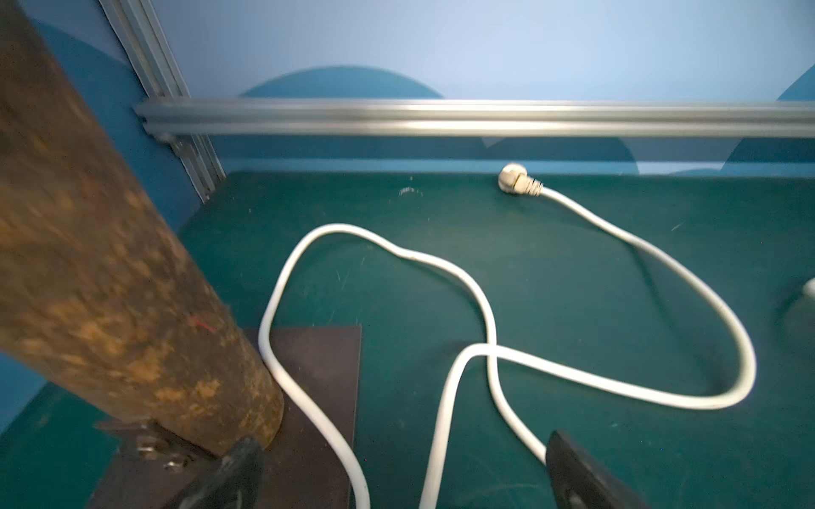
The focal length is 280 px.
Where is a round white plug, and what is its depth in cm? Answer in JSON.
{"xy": [512, 177], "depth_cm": 33.4}
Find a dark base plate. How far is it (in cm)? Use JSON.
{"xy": [317, 374], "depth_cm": 19.5}
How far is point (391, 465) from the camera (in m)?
0.162
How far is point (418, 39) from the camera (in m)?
0.325
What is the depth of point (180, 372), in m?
0.105
